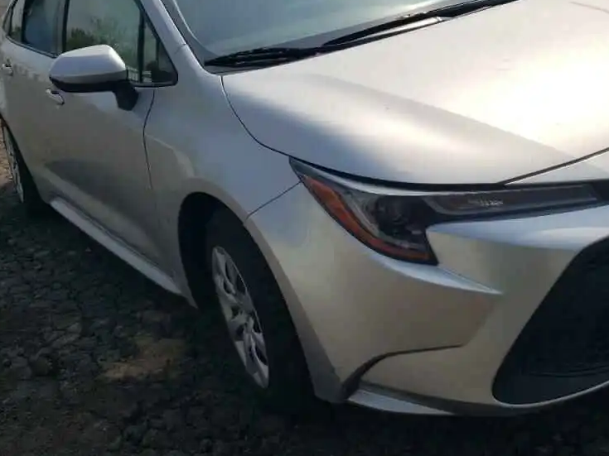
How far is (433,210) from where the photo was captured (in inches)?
88.5

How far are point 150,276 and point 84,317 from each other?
2.13 feet

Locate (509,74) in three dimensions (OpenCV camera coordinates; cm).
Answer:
(64, -48, 265)

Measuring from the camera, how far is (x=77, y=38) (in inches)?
156

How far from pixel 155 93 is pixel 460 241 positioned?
4.83 ft

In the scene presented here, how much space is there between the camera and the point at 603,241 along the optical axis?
2.15m

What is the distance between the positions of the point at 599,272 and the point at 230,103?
1.28 meters

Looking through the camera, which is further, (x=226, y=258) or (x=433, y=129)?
(x=226, y=258)

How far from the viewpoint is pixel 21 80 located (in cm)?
462

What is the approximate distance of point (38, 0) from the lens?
15.0 feet

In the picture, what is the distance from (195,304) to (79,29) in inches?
59.8

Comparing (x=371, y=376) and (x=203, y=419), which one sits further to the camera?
(x=203, y=419)

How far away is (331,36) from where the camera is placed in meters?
3.15

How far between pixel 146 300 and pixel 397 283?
6.91 feet

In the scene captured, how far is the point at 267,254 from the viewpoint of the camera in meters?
2.58

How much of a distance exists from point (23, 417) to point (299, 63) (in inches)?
67.6

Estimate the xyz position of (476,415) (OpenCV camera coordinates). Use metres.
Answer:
(0.47, 0.51, 2.36)

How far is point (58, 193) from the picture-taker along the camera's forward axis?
15.2ft

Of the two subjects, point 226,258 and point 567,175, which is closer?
point 567,175

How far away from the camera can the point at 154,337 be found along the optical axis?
3.76 meters

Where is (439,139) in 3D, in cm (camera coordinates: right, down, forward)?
(37, -25, 236)
